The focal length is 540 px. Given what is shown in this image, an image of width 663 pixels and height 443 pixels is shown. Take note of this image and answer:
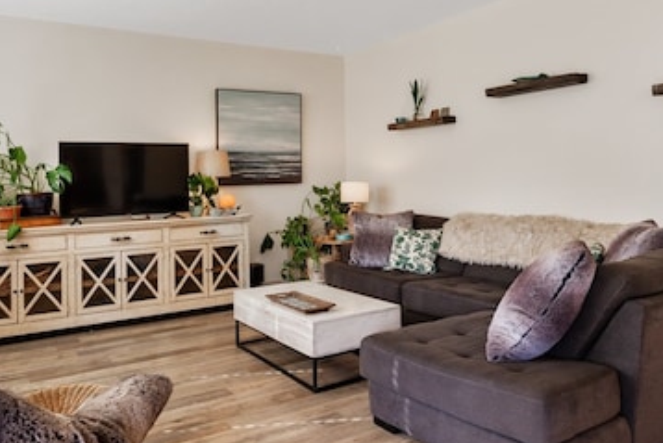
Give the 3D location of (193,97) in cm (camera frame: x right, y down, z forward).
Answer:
(-129, -116, 487)

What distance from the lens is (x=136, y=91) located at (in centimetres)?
457

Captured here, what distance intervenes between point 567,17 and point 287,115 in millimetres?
2700

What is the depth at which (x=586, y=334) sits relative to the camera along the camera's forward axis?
6.92ft

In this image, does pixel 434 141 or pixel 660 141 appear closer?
pixel 660 141

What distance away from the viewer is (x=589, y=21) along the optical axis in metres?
3.62

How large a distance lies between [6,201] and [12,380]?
4.94 ft

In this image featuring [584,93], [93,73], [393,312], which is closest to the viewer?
[393,312]

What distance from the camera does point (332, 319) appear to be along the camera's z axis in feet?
9.48

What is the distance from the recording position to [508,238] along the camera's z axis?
381 cm

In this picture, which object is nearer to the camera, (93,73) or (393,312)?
(393,312)

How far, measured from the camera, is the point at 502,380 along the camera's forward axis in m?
1.97

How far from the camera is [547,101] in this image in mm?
3918

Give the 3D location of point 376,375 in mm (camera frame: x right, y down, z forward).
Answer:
(192, 670, 2461)

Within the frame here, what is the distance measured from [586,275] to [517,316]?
0.93 ft

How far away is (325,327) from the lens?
2.87m

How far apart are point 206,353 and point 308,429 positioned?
125 cm

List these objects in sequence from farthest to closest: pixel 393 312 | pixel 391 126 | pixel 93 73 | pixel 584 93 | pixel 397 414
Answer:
pixel 391 126 → pixel 93 73 → pixel 584 93 → pixel 393 312 → pixel 397 414

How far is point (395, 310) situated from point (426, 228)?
141 cm

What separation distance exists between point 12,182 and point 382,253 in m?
2.93

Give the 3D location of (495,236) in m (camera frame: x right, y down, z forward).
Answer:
(1.13, 0.09, 3.88)

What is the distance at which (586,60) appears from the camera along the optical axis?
12.0 feet

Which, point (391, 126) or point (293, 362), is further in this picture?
point (391, 126)
